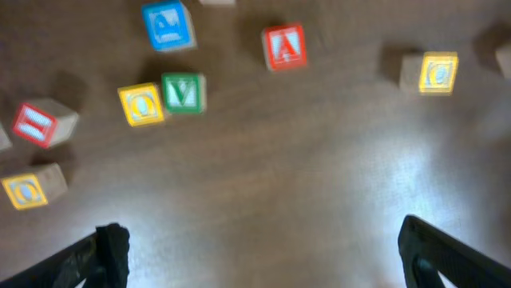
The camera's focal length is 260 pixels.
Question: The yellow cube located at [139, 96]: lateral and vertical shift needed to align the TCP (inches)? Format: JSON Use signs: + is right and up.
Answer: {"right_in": -3.8, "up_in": 0.5}

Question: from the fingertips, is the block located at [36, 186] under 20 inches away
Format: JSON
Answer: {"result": true}

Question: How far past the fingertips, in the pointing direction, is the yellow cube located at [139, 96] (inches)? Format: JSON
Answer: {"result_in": 5.5}

